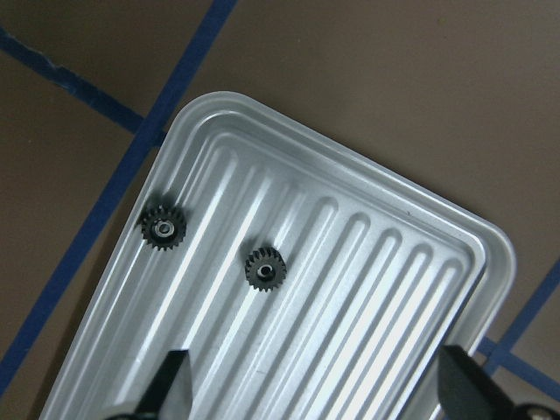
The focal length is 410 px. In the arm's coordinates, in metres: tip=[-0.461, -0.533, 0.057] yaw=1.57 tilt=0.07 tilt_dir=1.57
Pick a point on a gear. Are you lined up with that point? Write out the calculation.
Gear: pixel (265, 267)
Going straight down, the gripper lands at: (295, 302)
Error right in the picture ≈ -0.015 m
Error up in the picture ≈ 0.022 m
Picture right, in the arm's axes = (cos(yaw), sin(yaw)) = (cos(1.57), sin(1.57)) = (0.001, 1.000)
Picture up, in the arm's axes = (-sin(yaw), cos(yaw)) = (-1.000, 0.001)
Move = error right × picture right + error up × picture up = -0.015 × (0.001, 1.000) + 0.022 × (-1.000, 0.001) = (-0.022, -0.015) m
Goal = tip + move = (-0.461, -0.533) + (-0.022, -0.015) = (-0.483, -0.548) m
Length of the move = √((-0.022)² + (-0.015)²) = 0.027 m
Lined up (within 0.02 m)? 0.027 ≥ 0.02, so no
